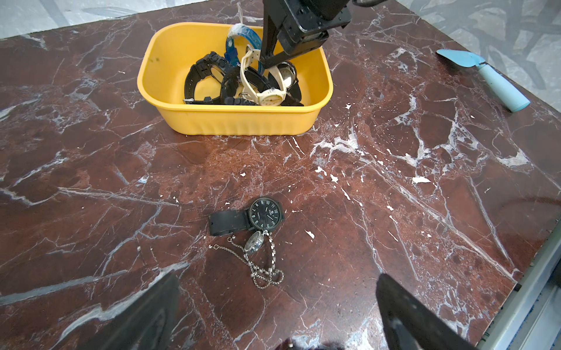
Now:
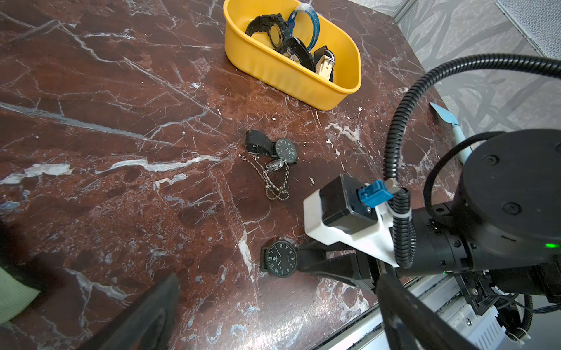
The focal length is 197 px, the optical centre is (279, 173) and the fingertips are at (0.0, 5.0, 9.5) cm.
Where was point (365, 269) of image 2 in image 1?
out of view
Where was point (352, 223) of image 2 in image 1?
out of view
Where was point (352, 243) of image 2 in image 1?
out of view
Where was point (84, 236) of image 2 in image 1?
out of view
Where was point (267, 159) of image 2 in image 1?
[246, 234]
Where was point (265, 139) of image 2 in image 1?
[232, 216]
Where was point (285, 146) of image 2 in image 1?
[264, 207]
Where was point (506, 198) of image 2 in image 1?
out of view
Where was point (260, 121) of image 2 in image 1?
[227, 186]
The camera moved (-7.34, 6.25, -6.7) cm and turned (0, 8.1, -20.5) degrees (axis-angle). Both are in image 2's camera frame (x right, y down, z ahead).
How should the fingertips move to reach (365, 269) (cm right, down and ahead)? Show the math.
Same point in image 1: out of view, so can't triangulate
Depth ≈ 18.0 cm
Right of the camera ≈ 7.9 cm
Down from the camera ≈ 8.2 cm
From the fingertips = (right, down, depth) - fingertips = (7.9, 8.2, 18.0) - (0.0, 5.0, 9.5) = (7.9, 3.2, 8.5) cm
Between the fingers? no
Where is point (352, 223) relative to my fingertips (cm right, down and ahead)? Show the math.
Same point in image 1: out of view, so can't triangulate
Depth ≈ 13.6 cm
Right of the camera ≈ 5.1 cm
Down from the camera ≈ 3.2 cm
From the fingertips = (right, down, depth) - fingertips = (5.1, 3.2, 13.6) - (0.0, 5.0, 9.5) = (5.1, -1.8, 4.1) cm
Between the fingers? no
